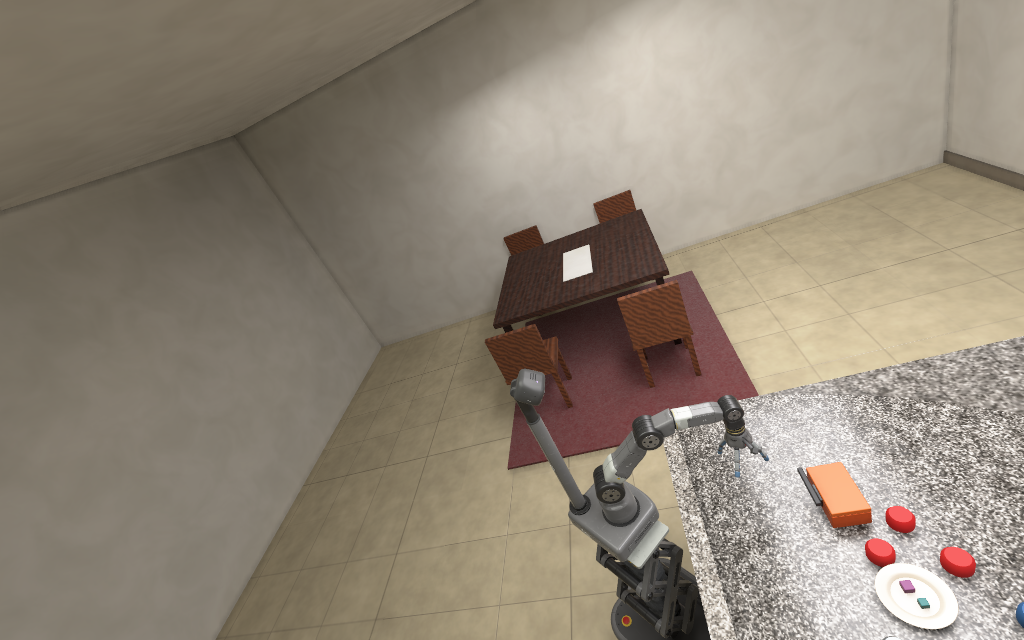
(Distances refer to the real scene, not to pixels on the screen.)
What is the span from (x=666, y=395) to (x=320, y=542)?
3073 mm

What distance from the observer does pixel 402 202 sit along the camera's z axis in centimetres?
526.3

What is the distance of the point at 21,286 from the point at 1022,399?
5.137 metres

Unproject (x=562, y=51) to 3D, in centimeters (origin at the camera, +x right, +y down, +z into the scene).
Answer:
(48.2, -256.2, 429.9)

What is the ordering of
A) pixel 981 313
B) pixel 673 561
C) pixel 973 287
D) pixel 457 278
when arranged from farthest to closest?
1. pixel 457 278
2. pixel 973 287
3. pixel 981 313
4. pixel 673 561

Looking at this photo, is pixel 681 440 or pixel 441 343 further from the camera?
pixel 441 343

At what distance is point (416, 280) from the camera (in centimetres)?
581.5

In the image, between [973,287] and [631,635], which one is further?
[973,287]

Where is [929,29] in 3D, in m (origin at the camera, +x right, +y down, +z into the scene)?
(3.662, -2.548, 3.952)

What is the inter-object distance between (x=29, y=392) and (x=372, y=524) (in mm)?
2394

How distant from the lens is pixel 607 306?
4842 mm

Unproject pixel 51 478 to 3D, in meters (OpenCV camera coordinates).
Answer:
(-2.851, 0.981, 2.789)

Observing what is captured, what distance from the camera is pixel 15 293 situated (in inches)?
113.80

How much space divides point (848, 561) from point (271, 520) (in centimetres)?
433.2

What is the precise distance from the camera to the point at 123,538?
3.035 metres

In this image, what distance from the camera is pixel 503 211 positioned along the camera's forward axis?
520.8 centimetres

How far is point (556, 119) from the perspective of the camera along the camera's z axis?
462.6 cm

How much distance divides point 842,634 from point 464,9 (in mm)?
4962

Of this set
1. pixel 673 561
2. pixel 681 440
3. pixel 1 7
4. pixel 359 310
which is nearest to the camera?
pixel 1 7

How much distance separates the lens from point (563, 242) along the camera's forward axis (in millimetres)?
4755

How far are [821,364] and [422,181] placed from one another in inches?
164.52

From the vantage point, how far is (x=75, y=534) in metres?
2.816

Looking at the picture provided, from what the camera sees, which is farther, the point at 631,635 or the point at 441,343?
the point at 441,343
